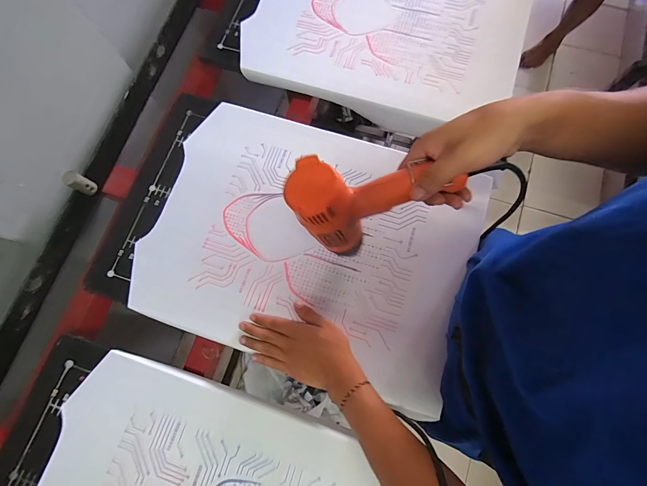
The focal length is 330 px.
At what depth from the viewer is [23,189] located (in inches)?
20.06

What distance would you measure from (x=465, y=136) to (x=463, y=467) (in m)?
0.488

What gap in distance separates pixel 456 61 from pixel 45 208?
2.555 ft

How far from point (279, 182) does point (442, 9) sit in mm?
492

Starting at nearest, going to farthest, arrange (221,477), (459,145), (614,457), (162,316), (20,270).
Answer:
(614,457), (459,145), (221,477), (162,316), (20,270)

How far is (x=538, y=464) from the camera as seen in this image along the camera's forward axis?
0.280m

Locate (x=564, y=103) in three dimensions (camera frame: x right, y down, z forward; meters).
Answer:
(0.214, -0.123, 0.295)

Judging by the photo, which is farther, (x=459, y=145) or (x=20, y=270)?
(x=20, y=270)

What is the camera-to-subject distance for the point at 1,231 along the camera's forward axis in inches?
19.95

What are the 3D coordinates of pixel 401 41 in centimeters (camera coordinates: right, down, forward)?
(15.4, -39.7, 65.5)

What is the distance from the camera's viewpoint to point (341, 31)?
2.188ft

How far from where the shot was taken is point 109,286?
21.50 inches

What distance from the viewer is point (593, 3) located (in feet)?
4.476

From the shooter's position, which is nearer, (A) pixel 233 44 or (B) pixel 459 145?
(B) pixel 459 145

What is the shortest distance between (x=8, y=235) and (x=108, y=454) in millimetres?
367

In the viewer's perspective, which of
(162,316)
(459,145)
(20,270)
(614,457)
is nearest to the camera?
(614,457)

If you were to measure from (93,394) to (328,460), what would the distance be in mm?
365

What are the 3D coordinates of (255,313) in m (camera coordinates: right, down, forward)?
(-0.108, 0.111, 0.528)

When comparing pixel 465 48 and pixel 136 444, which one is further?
pixel 465 48

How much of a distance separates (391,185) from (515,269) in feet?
0.499

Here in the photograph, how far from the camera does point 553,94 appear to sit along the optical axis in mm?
303

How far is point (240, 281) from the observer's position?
54.5 cm

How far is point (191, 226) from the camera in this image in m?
0.574
